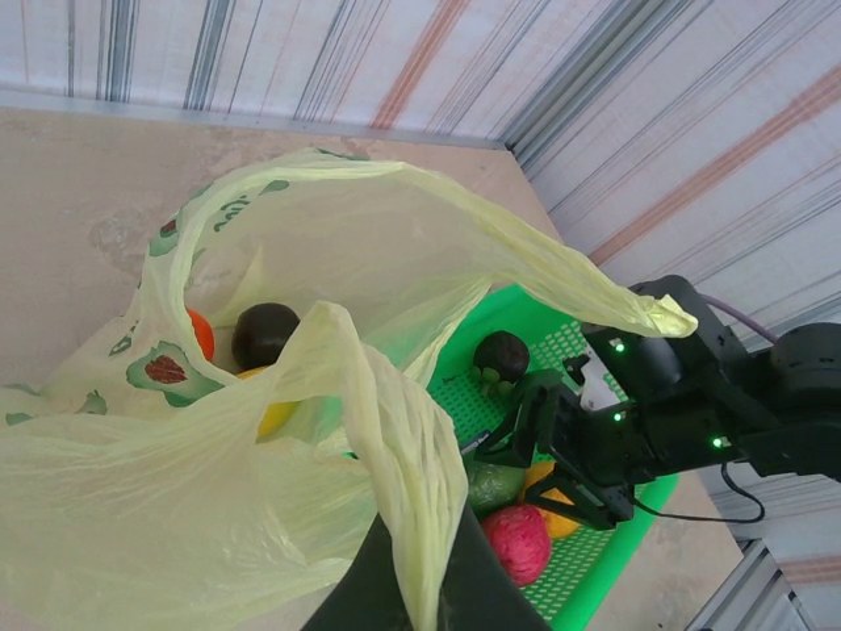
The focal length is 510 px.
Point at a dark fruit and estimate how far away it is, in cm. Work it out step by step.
Location: (264, 329)
Edges: (241, 367), (279, 303)
Size in pixels = √((279 - 241)² + (367 - 303)²) = 74 px
True size ≈ 6.1 cm
Depth = focal length · true size / size in pixels = 510 · 6.1 / 74 = 42.0 cm
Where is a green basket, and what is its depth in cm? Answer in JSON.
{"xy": [588, 561], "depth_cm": 44.5}
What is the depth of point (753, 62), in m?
0.656
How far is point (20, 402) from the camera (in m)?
0.340
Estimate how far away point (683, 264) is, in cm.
75.4
